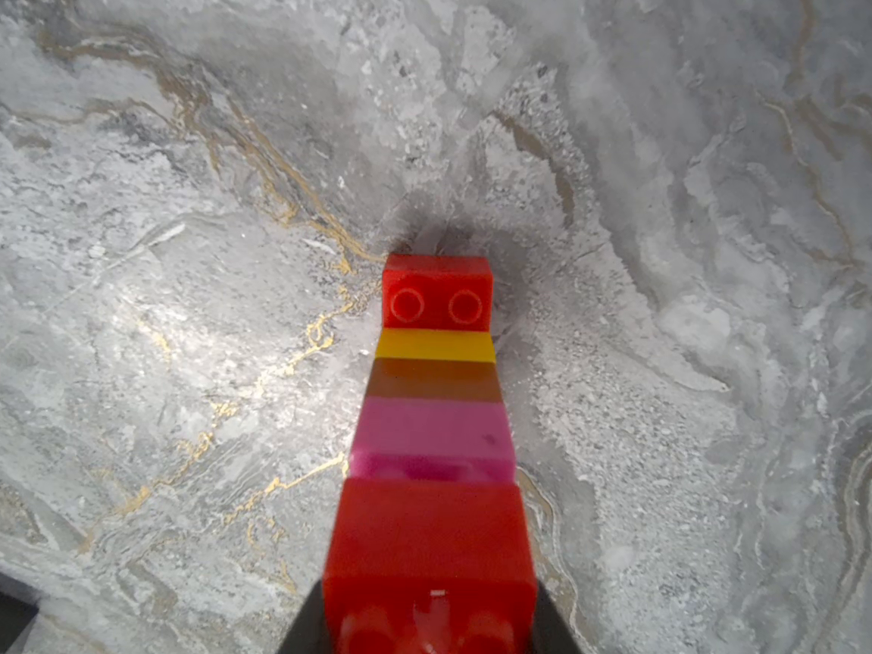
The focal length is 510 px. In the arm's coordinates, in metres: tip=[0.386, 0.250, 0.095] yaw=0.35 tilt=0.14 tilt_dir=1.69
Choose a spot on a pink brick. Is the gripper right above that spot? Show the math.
Pink brick: at (420, 437)
Going straight down, the gripper lands at: (435, 610)
Error right in the picture ≈ -0.002 m
Error up in the picture ≈ 0.023 m
Picture right, in the arm's axes = (cos(yaw), sin(yaw)) = (cos(0.35), sin(0.35)) = (0.939, 0.343)
Picture up, in the arm's axes = (-sin(yaw), cos(yaw)) = (-0.343, 0.939)
Move = error right × picture right + error up × picture up = -0.002 × (0.939, 0.343) + 0.023 × (-0.343, 0.939) = (-0.010, 0.021) m
Goal = tip + move = (0.386, 0.250) + (-0.010, 0.021) = (0.376, 0.271) m
Length of the move = √((-0.010)² + 0.021²) = 0.023 m
Lined up (within 0.02 m)? 0.023 ≥ 0.02, so no
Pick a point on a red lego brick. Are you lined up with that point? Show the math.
Red lego brick: at (436, 289)
Going straight down, the gripper lands at: (435, 610)
Error right in the picture ≈ 0.002 m
Error up in the picture ≈ 0.042 m
Picture right, in the arm's axes = (cos(yaw), sin(yaw)) = (cos(0.35), sin(0.35)) = (0.939, 0.343)
Picture up, in the arm's axes = (-sin(yaw), cos(yaw)) = (-0.343, 0.939)
Move = error right × picture right + error up × picture up = 0.002 × (0.939, 0.343) + 0.042 × (-0.343, 0.939) = (-0.013, 0.040) m
Goal = tip + move = (0.386, 0.250) + (-0.013, 0.040) = (0.373, 0.290) m
Length of the move = √((-0.013)² + 0.040²) = 0.042 m
Lined up (within 0.02 m)? 0.042 ≥ 0.02, so no
